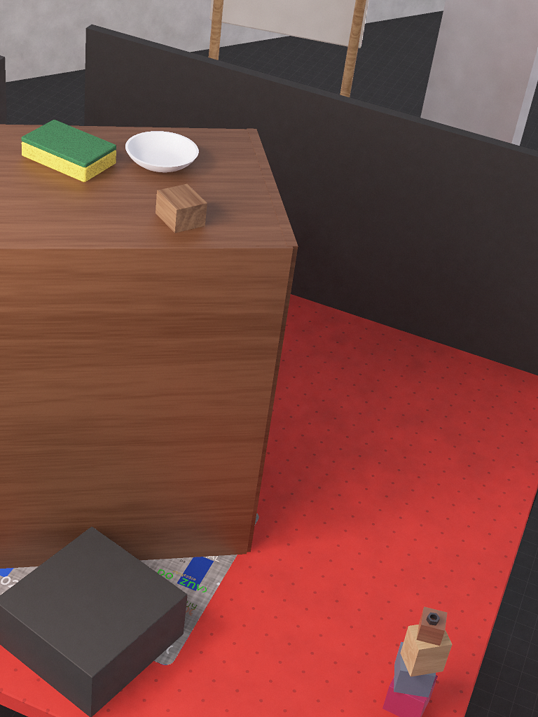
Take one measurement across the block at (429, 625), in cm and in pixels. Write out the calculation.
True size: about 2.9 cm
Opposite edges: (419, 623), (444, 629)
Size in the image = sqrt((444 - 419)^2 + (629 - 623)^2) = 26 px
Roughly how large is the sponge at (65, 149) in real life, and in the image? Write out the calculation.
True size: about 10.3 cm
Opposite edges: (27, 133), (108, 167)
Size in the image = sqrt((108 - 27)^2 + (167 - 133)^2) = 88 px
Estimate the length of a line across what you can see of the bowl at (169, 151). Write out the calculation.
True size: about 8.5 cm
Opposite edges: (127, 151), (197, 151)
Size in the image = 197 - 127 = 70 px
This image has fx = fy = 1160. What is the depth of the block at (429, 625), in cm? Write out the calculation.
Distance from the camera = focal length * true size / size in the image = 1160 * 2.9 / 26 = 129.4 cm
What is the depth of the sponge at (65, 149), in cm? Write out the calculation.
Distance from the camera = focal length * true size / size in the image = 1160 * 10.3 / 88 = 135.8 cm
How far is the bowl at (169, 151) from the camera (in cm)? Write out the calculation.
Distance from the camera = focal length * true size / size in the image = 1160 * 8.5 / 70 = 140.9 cm
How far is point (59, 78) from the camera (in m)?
4.221
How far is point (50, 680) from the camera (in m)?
1.396
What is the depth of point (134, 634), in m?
1.377
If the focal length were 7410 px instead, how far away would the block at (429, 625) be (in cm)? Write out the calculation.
Distance from the camera = focal length * true size / size in the image = 7410 * 2.9 / 26 = 826.5 cm
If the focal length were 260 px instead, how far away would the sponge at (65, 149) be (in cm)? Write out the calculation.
Distance from the camera = focal length * true size / size in the image = 260 * 10.3 / 88 = 30.4 cm
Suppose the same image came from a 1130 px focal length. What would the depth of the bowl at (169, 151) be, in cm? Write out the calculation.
Distance from the camera = focal length * true size / size in the image = 1130 * 8.5 / 70 = 137.2 cm
